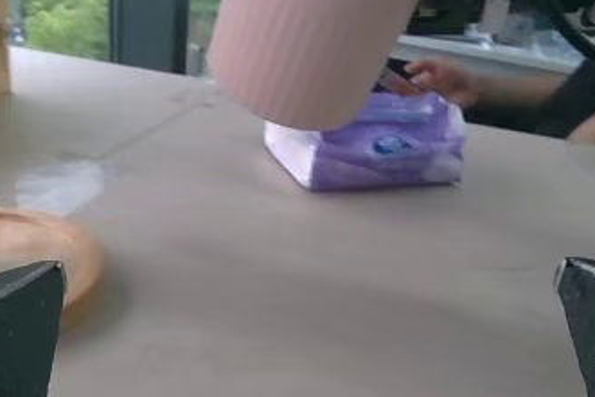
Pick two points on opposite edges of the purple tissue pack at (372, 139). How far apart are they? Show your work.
True size ≈ 14.3 cm
Edges: (267, 146), (466, 134)
Size in the image = √((466 − 267)² + (146 − 134)²) = 199 px
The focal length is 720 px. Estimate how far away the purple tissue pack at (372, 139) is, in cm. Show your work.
Depth = focal length × true size ÷ size in the image = 720 × 14.3 ÷ 199 = 51.7 cm
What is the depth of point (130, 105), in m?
0.653
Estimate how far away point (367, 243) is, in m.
0.418
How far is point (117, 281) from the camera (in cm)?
36.0
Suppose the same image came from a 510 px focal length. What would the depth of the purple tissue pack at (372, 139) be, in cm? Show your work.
Depth = focal length × true size ÷ size in the image = 510 × 14.3 ÷ 199 = 36.6 cm
